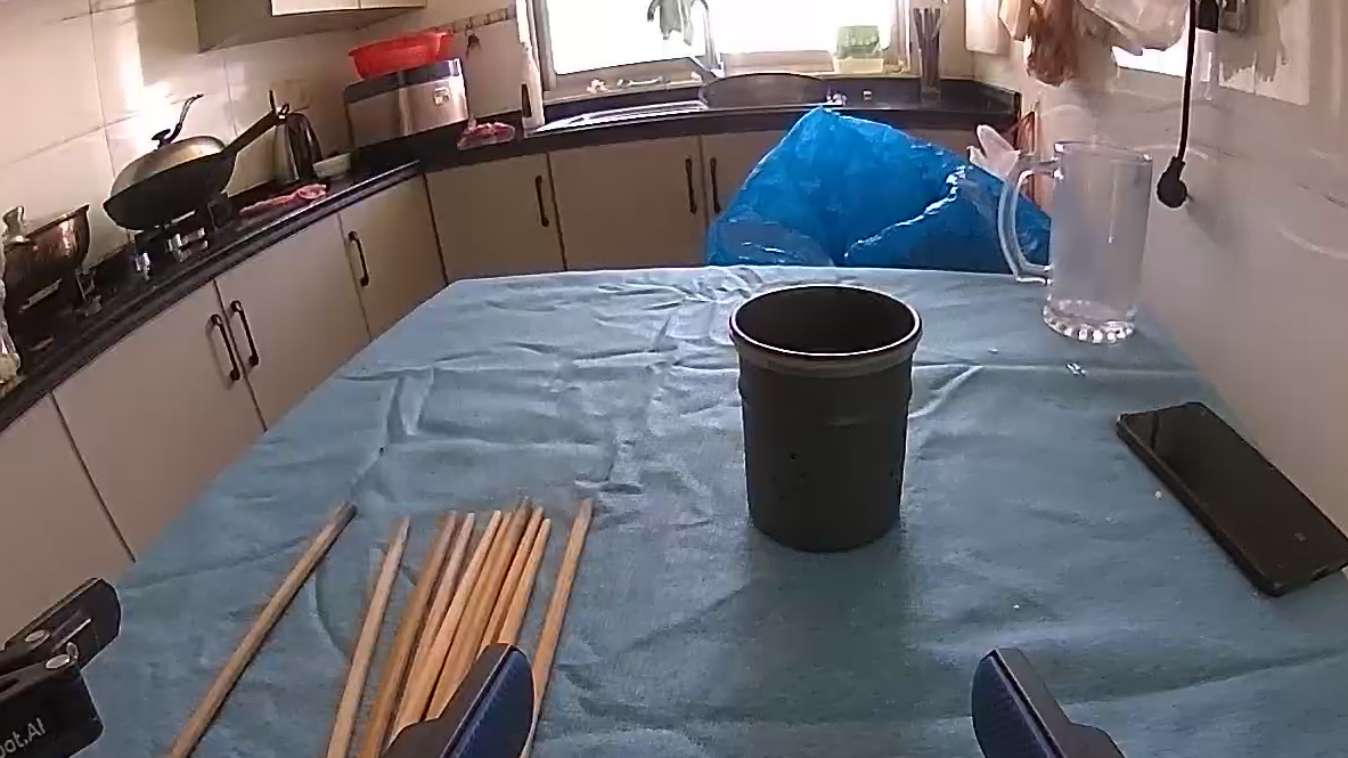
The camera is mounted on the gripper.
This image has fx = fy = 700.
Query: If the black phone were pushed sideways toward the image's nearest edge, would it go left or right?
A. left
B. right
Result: B. right
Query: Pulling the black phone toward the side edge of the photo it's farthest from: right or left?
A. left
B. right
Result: A. left
